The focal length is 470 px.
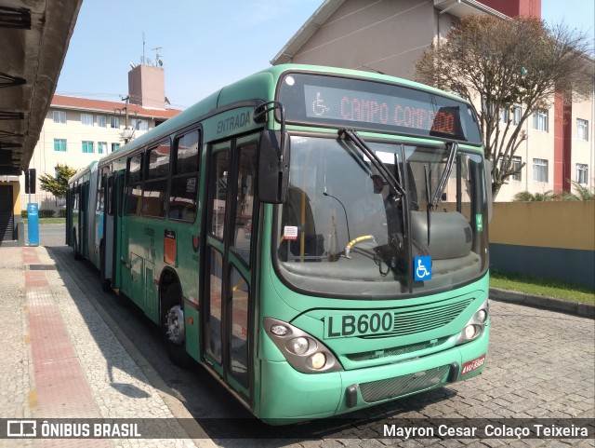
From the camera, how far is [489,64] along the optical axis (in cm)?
1638

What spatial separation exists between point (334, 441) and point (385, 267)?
4.86ft

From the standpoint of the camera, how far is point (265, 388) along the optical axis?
3359 mm

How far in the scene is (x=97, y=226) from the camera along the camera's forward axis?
11203 millimetres

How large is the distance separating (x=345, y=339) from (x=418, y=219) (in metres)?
1.14

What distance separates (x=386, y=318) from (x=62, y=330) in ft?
16.8

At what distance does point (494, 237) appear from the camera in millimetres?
12484

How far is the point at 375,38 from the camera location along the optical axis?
2377 centimetres

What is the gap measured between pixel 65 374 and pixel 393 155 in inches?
159

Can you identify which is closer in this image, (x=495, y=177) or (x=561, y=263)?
(x=561, y=263)

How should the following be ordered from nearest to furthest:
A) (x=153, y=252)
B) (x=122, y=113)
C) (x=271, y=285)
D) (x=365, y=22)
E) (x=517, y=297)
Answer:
(x=271, y=285), (x=153, y=252), (x=517, y=297), (x=365, y=22), (x=122, y=113)

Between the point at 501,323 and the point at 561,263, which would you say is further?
the point at 561,263

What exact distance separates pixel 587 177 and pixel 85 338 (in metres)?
33.8

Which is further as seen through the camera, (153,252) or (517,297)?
(517,297)

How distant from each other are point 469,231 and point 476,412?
168cm

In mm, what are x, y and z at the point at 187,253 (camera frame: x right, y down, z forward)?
(-1138, 307, 4906)

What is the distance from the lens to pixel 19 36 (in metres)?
6.46

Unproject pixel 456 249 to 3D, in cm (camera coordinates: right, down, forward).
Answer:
(138, 22, 414)

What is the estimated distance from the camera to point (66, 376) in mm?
4938

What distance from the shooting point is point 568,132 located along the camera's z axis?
1189 inches

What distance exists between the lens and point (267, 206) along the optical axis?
135 inches

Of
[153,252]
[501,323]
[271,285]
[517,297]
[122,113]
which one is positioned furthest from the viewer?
[122,113]

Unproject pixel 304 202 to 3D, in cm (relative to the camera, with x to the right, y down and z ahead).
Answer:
(5, -16, 355)
